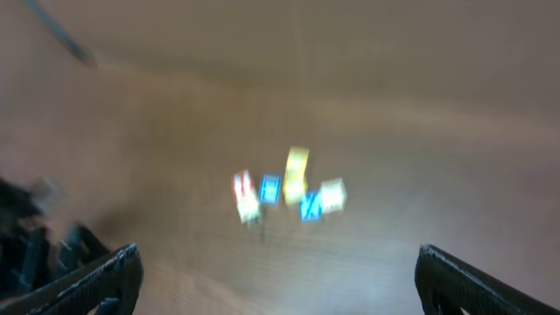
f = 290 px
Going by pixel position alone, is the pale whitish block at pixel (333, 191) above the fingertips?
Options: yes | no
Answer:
yes
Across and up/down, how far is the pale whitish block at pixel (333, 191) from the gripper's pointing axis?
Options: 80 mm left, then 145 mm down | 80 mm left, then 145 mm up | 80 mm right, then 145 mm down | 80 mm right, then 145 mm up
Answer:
80 mm right, then 145 mm down
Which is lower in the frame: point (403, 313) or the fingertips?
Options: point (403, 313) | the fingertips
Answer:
point (403, 313)
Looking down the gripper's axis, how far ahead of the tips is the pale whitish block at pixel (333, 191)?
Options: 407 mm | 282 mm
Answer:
282 mm
